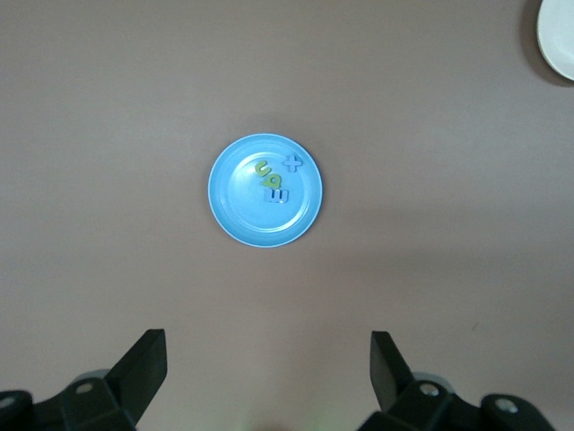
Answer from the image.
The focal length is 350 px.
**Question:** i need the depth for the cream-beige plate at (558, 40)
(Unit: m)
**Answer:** 0.571 meters

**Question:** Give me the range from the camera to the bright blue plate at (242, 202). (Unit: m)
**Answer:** 0.632 meters

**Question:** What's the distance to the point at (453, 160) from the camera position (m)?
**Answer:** 0.619 meters

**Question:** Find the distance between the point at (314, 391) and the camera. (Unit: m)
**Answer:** 0.691 meters

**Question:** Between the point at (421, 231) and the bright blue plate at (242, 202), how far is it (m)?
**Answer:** 0.333 meters

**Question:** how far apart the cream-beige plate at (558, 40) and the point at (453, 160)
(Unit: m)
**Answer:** 0.246 meters

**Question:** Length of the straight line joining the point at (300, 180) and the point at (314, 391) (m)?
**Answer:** 0.418 meters

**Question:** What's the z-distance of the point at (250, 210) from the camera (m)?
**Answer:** 0.633 meters

